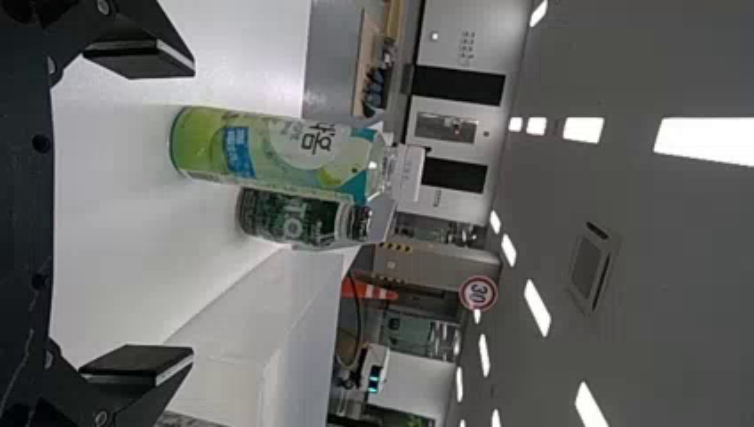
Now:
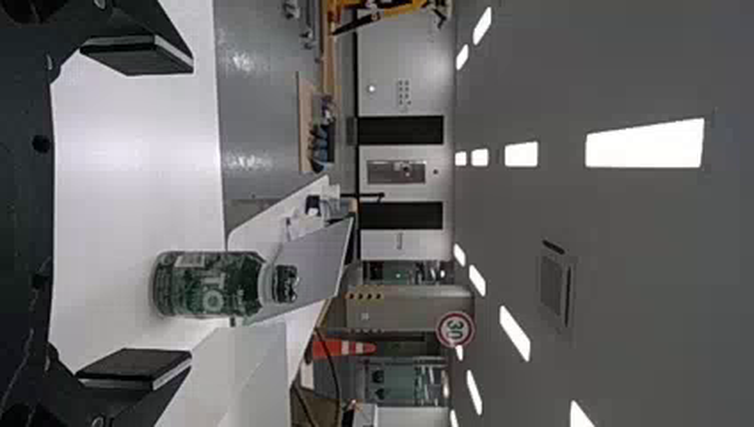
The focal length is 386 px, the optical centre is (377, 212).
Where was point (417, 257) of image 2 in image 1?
[451, 217]
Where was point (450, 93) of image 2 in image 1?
[517, 52]
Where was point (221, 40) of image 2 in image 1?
out of view
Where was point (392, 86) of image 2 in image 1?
[456, 36]
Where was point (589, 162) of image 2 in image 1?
[658, 148]
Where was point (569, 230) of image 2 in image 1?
[618, 216]
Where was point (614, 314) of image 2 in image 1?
[647, 308]
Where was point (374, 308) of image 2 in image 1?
[401, 259]
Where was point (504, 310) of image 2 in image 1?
[530, 284]
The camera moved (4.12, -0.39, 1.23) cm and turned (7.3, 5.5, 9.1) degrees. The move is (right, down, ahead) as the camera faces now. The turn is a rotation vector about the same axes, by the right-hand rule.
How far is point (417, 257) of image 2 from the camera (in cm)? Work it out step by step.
In image 1: (451, 217)
Lens distortion: small
With the camera's turn undone = (451, 217) rotated by (-7.3, -5.5, -9.1) degrees = (417, 257)
Parallax in x = 417 − 417 = 0 px, too small to triangulate
Depth ≈ 1132.4 cm
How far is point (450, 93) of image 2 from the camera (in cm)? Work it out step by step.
In image 1: (517, 52)
Lens distortion: small
With the camera's turn undone = (517, 52) rotated by (-7.3, -5.5, -9.1) degrees = (450, 95)
Parallax in y = 95 − 93 = 2 px, too small to triangulate
Depth ≈ 1069.0 cm
